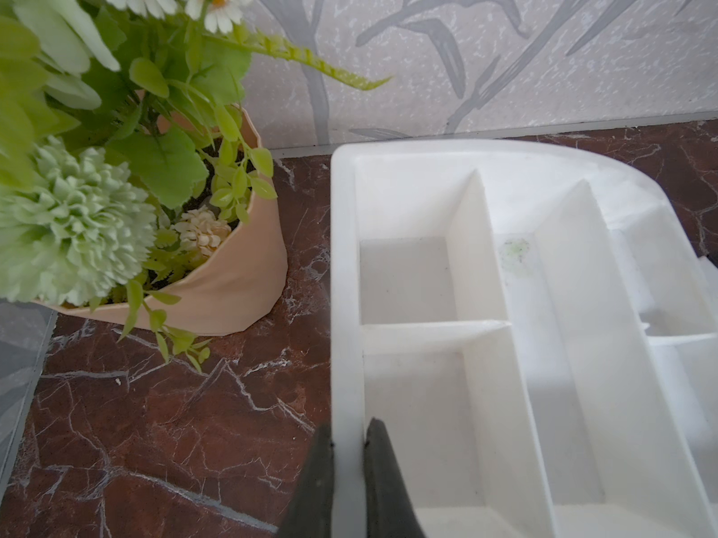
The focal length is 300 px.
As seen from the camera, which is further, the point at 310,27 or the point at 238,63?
the point at 310,27

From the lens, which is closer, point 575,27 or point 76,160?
point 76,160

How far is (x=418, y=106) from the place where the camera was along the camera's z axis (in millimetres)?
449

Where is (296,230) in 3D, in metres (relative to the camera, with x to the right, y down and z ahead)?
(-0.087, -0.049, 0.414)

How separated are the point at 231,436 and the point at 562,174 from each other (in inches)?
14.33

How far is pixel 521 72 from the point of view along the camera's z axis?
0.418m

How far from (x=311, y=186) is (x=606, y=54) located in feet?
1.407

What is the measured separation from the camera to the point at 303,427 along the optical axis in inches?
12.84

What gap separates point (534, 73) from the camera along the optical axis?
422mm

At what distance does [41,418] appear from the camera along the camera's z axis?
334 mm

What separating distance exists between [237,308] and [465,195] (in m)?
0.220

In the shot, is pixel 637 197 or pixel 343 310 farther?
pixel 637 197

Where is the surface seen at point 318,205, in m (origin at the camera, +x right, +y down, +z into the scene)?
(-0.059, -0.085, 0.428)

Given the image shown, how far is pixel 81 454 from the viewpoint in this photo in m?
0.320

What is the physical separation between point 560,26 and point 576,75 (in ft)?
0.285

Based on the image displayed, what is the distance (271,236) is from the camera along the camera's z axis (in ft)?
0.899

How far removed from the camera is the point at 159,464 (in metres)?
0.315

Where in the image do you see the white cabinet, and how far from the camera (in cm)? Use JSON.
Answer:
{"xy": [346, 279], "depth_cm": 10.1}
